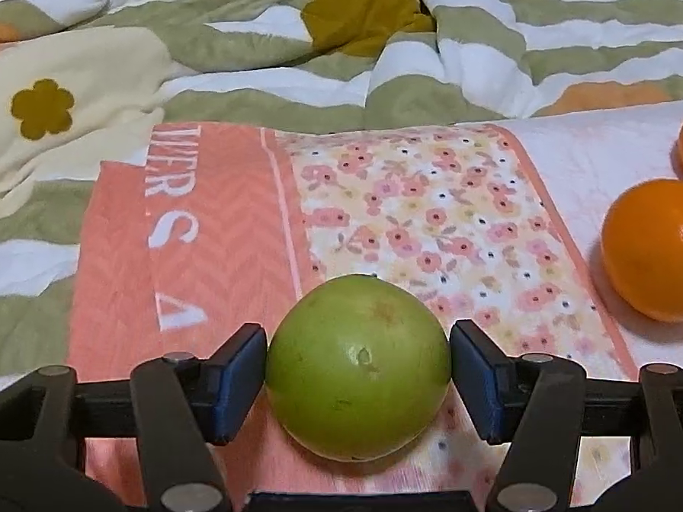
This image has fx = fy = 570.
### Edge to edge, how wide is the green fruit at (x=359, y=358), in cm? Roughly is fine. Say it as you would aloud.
Five centimetres

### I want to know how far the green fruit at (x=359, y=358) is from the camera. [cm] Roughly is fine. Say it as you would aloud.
Thirteen centimetres

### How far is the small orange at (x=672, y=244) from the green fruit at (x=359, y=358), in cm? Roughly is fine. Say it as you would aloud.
Twelve centimetres

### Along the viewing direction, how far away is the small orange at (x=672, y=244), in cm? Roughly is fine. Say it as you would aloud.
Eighteen centimetres

